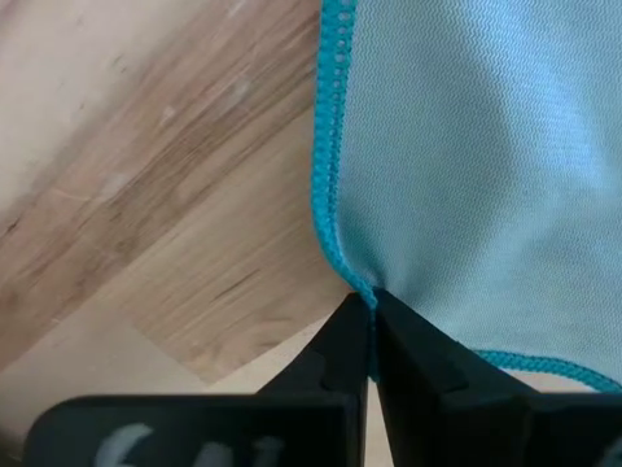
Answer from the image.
depth from camera for the teal hem at pixel <344, 265>
[centimetres] Answer in a sentence. The z-distance from the camera to the teal hem at pixel <344, 265> is 9.7cm.
Less than 20cm from the camera: is that where point <323, 297> is? yes
how much farther is point <78, 347> compared to point <575, 232>
[centimetres] Answer in a sentence. In this image, point <78, 347> is behind point <575, 232> by roughly 3.6cm.
Please compute the straight-line distance between the teal hem at pixel <344, 265> and point <294, 138>. [centimetres] Answer in a sentence. The distance of the teal hem at pixel <344, 265> from point <294, 138> is about 3.1cm.
What's the depth of point <420, 326> in this frame? [centimetres] Answer in a sentence. Relative to the camera, point <420, 326> sits at a depth of 8.2cm.
Give the depth of point <618, 95> relative to the camera. [centimetres] Answer in a sentence. Point <618, 95> is at a depth of 7.8cm.
Estimate depth: point <294, 138>. [centimetres] Answer in a sentence. The estimated depth of point <294, 138> from the camera is 9.1cm.
